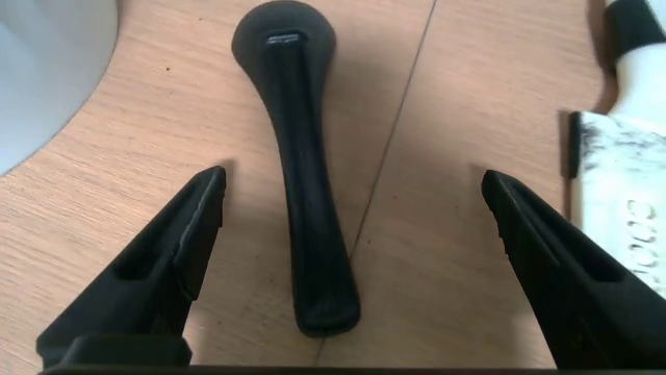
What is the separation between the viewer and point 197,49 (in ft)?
0.529

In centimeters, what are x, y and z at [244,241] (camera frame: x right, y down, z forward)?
(-3.5, 2.2, 13.8)

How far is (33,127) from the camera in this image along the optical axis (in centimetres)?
13.9

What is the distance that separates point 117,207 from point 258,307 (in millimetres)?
74

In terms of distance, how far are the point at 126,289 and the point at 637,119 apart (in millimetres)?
185

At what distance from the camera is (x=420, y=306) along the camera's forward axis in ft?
0.421

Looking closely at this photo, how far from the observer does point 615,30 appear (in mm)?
151

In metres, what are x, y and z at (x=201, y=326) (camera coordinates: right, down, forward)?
(-0.049, 0.053, 0.129)

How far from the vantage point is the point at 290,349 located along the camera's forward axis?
127 mm

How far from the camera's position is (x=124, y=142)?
0.149 metres

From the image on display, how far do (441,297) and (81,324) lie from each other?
0.364ft

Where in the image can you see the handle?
(302, 208)

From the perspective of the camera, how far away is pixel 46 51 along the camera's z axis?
131mm

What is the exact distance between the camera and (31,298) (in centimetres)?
13.3

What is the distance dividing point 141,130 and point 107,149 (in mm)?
16
